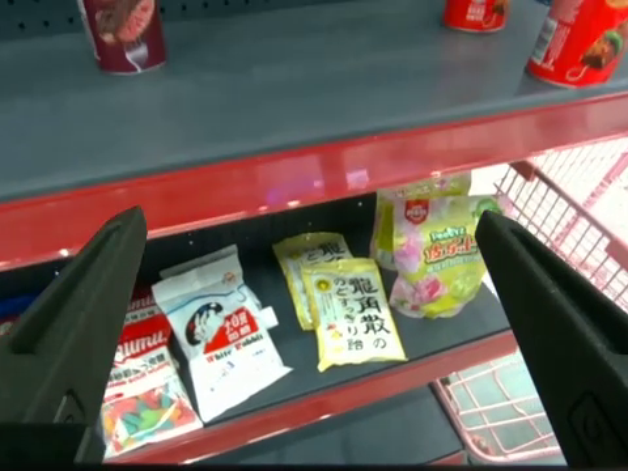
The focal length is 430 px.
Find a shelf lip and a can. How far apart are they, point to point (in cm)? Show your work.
Shelf lip: pixel (270, 423), depth: about 60.0 cm
Can: pixel (123, 28), depth: about 36.1 cm
Offset in the image plane: about 44.9 cm
Depth offset = 60.0 - 36.1 = 23.9 cm
Total distance = sqrt(offset in the image plane^2 + depth offset^2) = sqrt(44.9^2 + 23.9^2) = 50.9 cm
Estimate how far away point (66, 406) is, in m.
0.079
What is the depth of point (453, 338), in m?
0.664
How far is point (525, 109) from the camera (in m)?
0.340
